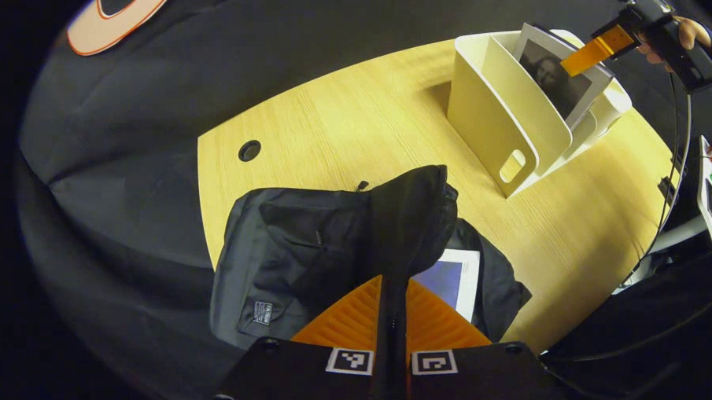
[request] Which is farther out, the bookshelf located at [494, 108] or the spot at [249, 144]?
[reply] the spot at [249, 144]
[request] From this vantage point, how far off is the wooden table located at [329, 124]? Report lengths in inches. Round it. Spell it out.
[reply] nineteen inches
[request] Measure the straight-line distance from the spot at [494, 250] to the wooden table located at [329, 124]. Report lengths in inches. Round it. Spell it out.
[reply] sixteen inches
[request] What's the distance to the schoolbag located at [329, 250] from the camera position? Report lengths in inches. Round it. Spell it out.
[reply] thirteen inches
